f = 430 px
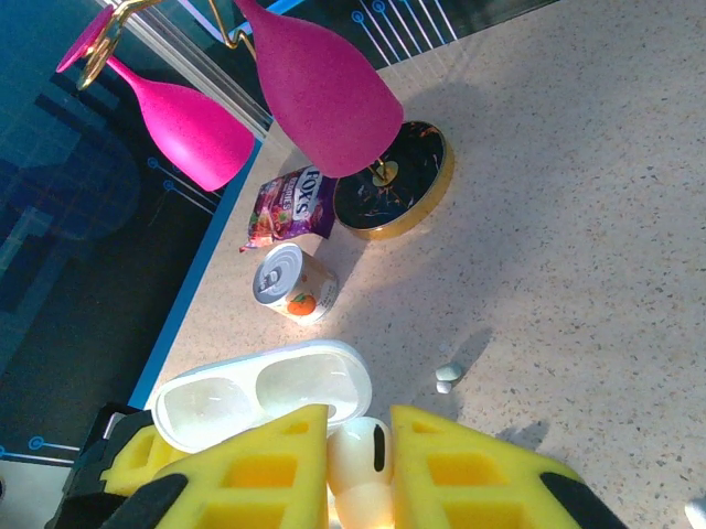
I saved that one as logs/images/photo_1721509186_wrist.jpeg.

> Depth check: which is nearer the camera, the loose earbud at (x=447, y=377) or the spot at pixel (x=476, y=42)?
The loose earbud at (x=447, y=377)
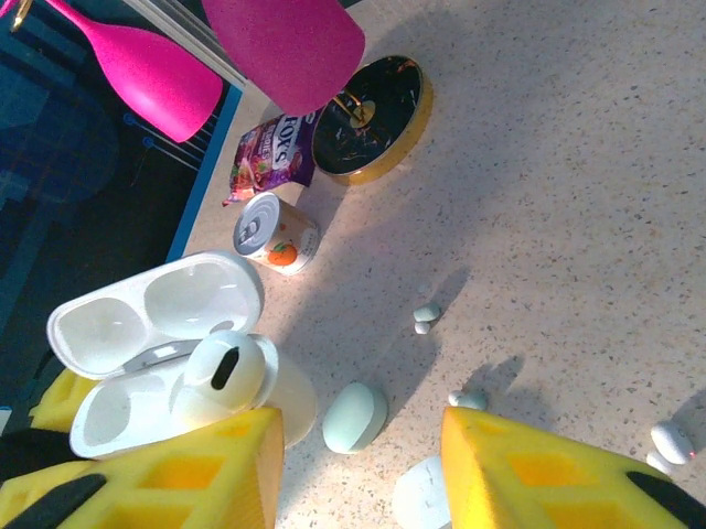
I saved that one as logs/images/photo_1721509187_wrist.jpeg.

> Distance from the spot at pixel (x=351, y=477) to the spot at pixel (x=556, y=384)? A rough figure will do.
18 centimetres
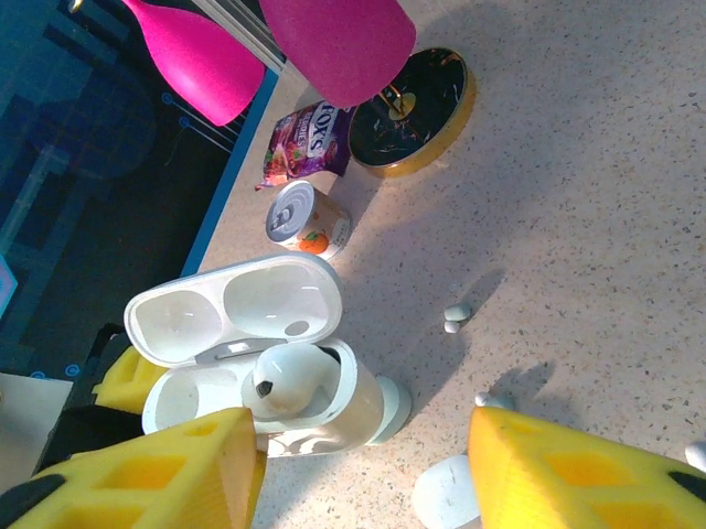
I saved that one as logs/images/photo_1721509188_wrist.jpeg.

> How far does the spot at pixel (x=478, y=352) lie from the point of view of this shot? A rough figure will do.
34 centimetres
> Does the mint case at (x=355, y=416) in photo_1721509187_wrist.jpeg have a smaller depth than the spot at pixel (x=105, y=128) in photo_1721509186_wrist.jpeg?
Yes
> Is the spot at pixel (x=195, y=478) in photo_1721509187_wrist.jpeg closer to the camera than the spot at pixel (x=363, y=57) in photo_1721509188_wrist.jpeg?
Yes
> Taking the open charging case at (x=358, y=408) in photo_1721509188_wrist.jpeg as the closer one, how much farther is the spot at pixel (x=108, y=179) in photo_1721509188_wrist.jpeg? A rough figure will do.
56 centimetres
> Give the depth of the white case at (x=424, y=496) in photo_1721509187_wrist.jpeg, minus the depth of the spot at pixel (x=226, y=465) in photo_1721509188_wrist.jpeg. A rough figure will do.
21 centimetres
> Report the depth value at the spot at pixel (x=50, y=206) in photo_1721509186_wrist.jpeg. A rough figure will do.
61 centimetres
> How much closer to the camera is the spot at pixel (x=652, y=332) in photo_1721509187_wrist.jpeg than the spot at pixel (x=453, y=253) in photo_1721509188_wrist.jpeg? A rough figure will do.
13 centimetres
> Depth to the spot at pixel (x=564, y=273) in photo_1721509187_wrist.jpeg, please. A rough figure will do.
30 centimetres
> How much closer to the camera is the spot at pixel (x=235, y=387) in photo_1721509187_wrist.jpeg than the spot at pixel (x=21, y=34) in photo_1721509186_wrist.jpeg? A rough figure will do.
50 centimetres
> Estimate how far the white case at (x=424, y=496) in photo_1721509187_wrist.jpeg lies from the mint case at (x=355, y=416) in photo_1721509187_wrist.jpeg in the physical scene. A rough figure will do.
8 centimetres
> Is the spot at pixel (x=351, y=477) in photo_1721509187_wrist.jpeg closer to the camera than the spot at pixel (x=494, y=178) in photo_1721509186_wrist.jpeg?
Yes
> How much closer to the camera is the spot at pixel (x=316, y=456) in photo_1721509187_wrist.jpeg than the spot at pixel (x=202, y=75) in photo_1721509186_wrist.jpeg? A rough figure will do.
37 centimetres
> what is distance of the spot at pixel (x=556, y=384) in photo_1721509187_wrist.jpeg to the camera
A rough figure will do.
28 centimetres
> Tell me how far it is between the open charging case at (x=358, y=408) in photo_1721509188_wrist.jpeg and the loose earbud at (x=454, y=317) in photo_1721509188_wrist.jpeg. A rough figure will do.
27 centimetres
